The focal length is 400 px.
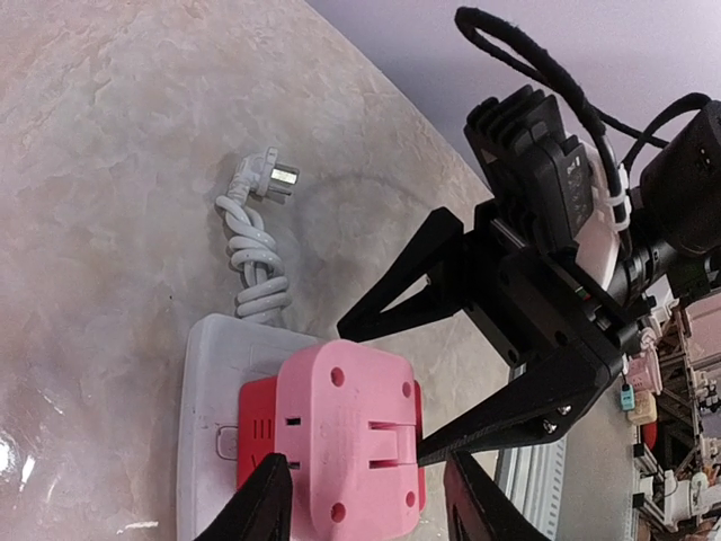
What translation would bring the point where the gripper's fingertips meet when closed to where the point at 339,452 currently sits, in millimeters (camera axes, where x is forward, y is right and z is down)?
(12, -8, 1)

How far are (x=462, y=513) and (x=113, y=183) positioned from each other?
0.745 feet

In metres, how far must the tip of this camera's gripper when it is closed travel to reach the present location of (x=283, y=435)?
0.03

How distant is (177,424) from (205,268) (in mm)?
89

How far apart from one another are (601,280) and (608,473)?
0.58 meters

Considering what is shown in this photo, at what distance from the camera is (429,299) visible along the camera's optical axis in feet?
0.68

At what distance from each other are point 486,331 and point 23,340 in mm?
236

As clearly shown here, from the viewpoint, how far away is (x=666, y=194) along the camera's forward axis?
14.5 cm

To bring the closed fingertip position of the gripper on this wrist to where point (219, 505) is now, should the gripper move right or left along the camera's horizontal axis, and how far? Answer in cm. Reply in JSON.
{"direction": "left", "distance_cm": 6.3}

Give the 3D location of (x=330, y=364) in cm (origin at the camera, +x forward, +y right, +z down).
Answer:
(11.5, -0.9, 2.8)

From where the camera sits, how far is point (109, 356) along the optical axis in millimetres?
164

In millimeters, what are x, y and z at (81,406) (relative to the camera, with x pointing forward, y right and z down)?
(146, -130, 63)

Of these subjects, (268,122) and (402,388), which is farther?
(268,122)

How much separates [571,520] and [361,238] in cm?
43.4

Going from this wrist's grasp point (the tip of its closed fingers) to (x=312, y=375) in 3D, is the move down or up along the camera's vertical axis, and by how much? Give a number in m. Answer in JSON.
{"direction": "up", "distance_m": 0.021}

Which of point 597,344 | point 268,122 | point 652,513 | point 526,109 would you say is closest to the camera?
point 526,109

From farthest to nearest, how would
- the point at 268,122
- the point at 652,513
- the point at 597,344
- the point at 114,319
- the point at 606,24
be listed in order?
the point at 652,513 > the point at 606,24 > the point at 268,122 > the point at 114,319 > the point at 597,344

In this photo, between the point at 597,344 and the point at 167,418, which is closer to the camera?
the point at 597,344

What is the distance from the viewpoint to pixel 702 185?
0.12 meters

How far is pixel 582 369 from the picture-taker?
0.13 m

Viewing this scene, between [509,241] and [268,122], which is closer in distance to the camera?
[509,241]

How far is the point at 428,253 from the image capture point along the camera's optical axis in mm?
192

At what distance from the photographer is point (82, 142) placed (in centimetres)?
18.5

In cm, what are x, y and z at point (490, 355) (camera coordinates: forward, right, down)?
(37.8, 12.9, 8.4)

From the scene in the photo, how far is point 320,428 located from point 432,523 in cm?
21.5

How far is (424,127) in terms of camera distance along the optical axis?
1.525 ft

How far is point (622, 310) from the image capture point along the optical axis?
0.14 metres
